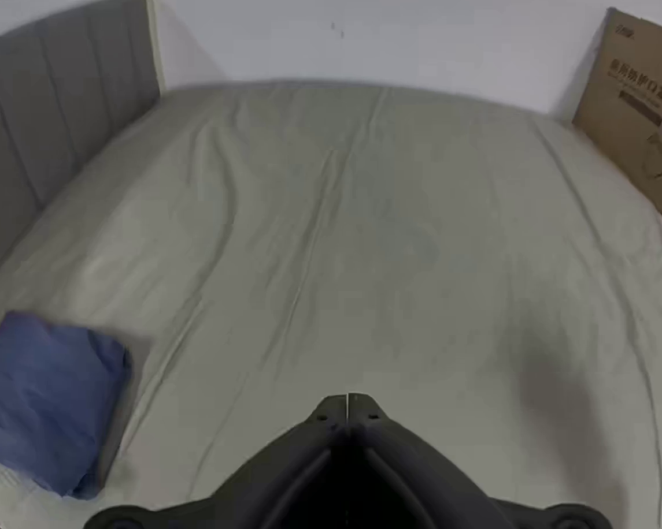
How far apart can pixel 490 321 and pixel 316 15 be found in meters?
0.95

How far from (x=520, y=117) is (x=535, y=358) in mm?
929

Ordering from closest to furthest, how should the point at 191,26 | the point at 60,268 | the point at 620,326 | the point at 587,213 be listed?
1. the point at 620,326
2. the point at 60,268
3. the point at 587,213
4. the point at 191,26

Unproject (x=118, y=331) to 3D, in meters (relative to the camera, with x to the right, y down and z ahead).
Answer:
(-0.257, 0.080, 0.340)

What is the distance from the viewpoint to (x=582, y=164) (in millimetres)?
704

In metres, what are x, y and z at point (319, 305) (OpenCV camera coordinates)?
(-0.013, 0.047, 0.378)

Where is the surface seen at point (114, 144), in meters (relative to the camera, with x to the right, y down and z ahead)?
(-0.550, -0.301, 0.686)

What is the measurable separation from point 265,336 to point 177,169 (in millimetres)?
430

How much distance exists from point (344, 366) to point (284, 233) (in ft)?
0.70

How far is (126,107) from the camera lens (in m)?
0.71

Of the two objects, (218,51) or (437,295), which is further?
(218,51)

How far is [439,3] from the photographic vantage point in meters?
0.74

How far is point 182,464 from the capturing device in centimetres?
24.6

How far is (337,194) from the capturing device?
530 millimetres

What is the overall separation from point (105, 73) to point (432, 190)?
2.639 feet

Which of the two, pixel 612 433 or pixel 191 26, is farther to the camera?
pixel 191 26

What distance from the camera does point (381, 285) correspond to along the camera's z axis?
40.0 centimetres

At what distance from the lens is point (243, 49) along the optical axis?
34.52 inches

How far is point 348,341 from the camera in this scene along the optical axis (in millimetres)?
345

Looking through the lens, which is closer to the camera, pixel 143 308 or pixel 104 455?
pixel 104 455

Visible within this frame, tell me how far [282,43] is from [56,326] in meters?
0.95

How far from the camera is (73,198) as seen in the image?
1.772ft

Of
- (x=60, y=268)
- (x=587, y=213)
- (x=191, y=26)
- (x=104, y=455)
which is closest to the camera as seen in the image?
(x=104, y=455)
